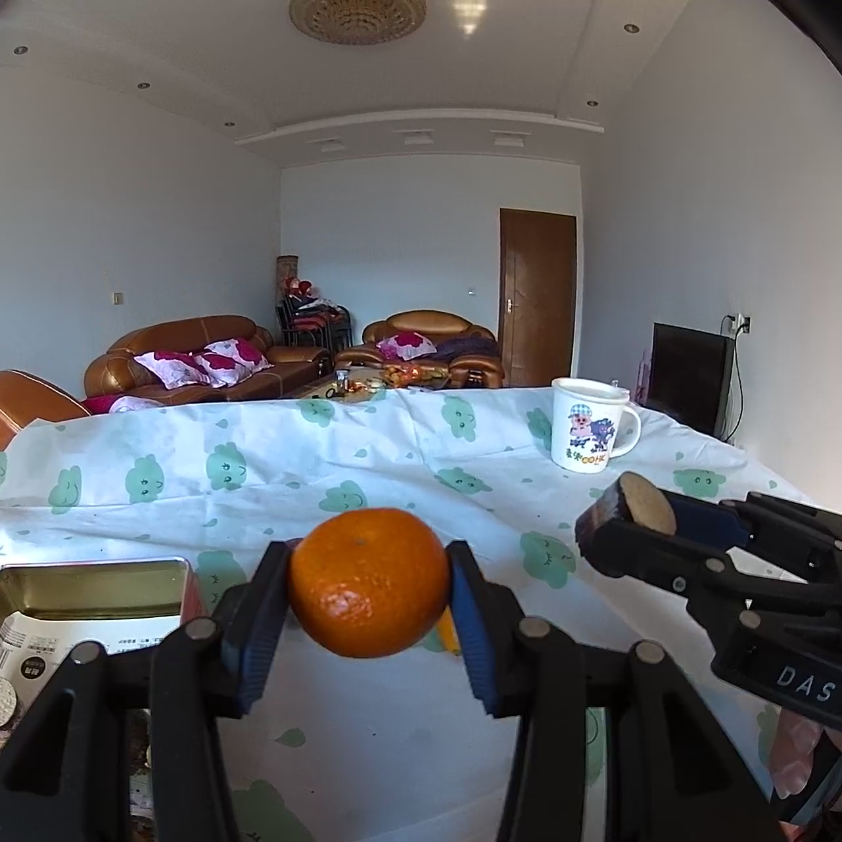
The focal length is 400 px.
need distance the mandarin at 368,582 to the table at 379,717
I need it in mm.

~116 mm.

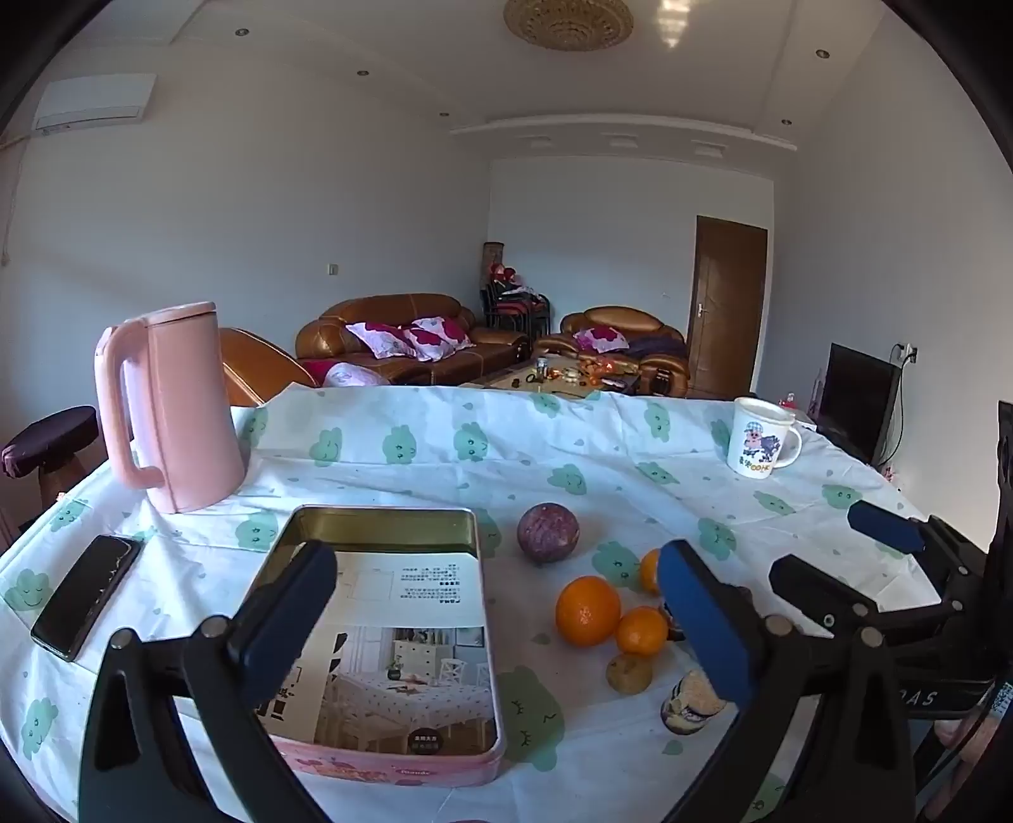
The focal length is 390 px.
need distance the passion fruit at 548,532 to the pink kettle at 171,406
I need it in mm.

~386 mm.

